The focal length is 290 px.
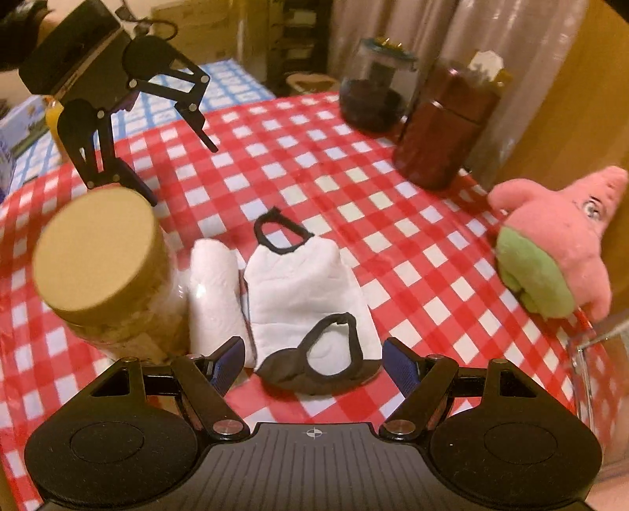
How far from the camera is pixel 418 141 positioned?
374mm

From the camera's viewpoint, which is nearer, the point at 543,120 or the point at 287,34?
the point at 543,120

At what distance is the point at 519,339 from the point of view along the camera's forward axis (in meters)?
0.291

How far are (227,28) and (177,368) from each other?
5.688ft

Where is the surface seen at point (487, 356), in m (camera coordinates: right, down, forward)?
(0.191, 0.092, 0.274)

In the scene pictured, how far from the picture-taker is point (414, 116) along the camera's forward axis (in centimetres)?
36.6

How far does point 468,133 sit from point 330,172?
0.205 m

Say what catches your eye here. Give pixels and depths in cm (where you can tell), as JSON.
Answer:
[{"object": "white face mask", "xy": [299, 283], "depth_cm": 26.1}, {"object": "red checked tablecloth", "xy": [393, 244], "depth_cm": 33.9}, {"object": "dark glass jar", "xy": [374, 94]}, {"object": "white rolled tissue pack", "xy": [214, 287], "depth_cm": 22.8}, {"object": "brown container", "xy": [448, 130], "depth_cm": 33.4}]

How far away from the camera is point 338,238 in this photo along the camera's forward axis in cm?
32.8

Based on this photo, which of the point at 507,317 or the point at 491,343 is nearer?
the point at 491,343

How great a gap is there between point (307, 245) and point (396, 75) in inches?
13.84

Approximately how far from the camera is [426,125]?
35.2 centimetres

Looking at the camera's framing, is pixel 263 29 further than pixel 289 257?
Yes

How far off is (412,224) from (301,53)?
6.786 ft

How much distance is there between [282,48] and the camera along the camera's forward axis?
1.608 metres

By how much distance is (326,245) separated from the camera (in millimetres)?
284

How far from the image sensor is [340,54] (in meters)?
1.617

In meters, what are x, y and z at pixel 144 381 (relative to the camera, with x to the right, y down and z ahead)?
(-0.058, 0.037, 0.083)
